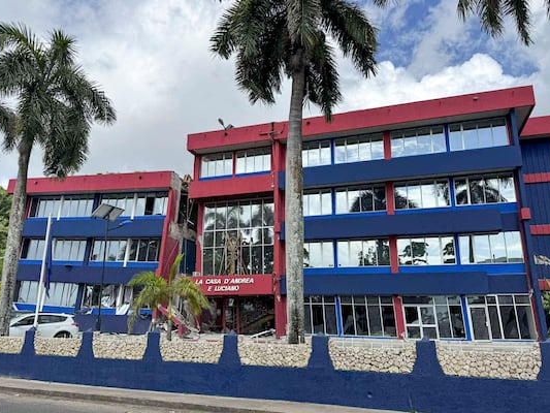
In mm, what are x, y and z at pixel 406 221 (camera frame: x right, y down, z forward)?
(7342, 837, 21638)

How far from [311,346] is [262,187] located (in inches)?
624

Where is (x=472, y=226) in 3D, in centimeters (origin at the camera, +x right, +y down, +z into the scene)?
(1042, 106, 2040)

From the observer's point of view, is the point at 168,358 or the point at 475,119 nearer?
the point at 168,358

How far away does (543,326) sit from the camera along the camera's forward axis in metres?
18.4

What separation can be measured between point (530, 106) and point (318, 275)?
14608 mm

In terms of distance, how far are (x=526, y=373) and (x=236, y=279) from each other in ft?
57.5

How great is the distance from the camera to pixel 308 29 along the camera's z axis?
10.7 metres

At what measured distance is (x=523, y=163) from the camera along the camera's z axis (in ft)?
72.3

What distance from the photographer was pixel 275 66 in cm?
1320

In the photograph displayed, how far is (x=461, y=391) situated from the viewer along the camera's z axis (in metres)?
8.03

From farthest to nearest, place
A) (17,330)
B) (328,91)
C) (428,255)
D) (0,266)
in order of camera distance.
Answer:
(0,266)
(428,255)
(17,330)
(328,91)

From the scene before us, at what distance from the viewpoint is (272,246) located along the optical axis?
80.3 feet

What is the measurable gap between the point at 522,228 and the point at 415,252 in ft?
18.0

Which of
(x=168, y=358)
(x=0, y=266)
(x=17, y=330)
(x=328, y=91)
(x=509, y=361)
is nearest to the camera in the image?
(x=509, y=361)

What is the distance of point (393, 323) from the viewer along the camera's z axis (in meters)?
21.2

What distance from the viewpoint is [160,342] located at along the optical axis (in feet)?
35.5

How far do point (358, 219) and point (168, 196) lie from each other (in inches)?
542

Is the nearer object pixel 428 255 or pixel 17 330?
pixel 17 330

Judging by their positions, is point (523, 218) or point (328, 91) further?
point (523, 218)

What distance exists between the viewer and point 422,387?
27.4ft

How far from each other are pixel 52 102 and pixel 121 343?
9998mm

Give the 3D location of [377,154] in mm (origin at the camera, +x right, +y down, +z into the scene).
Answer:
(6219, -3171, 23520)
